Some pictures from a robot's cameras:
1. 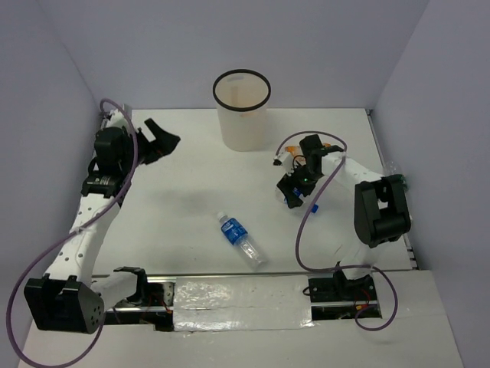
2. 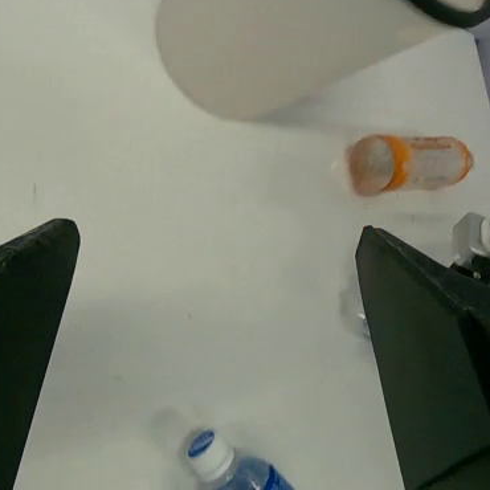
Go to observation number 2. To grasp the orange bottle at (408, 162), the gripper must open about 63 millimeters.
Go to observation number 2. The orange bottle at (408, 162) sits 573 millimeters from the camera.
